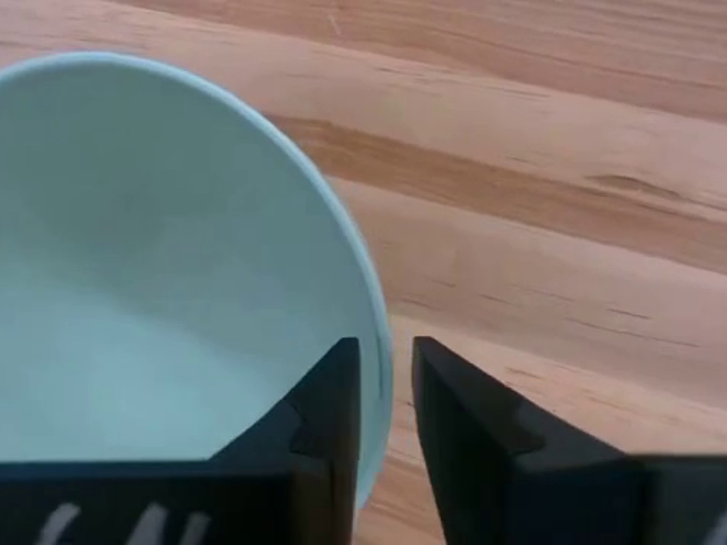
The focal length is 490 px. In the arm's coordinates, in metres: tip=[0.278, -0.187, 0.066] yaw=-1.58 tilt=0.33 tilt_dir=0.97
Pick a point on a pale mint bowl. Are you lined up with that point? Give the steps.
Pale mint bowl: at (109, 273)
Going straight down, the gripper lands at: (432, 285)
Gap right in the picture ≈ -0.114 m
Gap up in the picture ≈ 0.006 m
Picture right, in the arm's axes = (cos(yaw), sin(yaw)) = (cos(-1.58), sin(-1.58)) = (-0.009, -1.000)
Picture up, in the arm's axes = (-sin(yaw), cos(yaw)) = (1.000, -0.009)
Move = gap right · picture right + gap up · picture up = -0.114 · (-0.009, -1.000) + 0.006 · (1.000, -0.009) = (0.007, 0.114) m
New position = tip + move = (0.278, -0.187) + (0.007, 0.114) = (0.285, -0.073) m
Length of the move = √(0.007² + 0.114²) = 0.114 m
Lined up (within 0.02 m)? 0.114 ≥ 0.02, so no
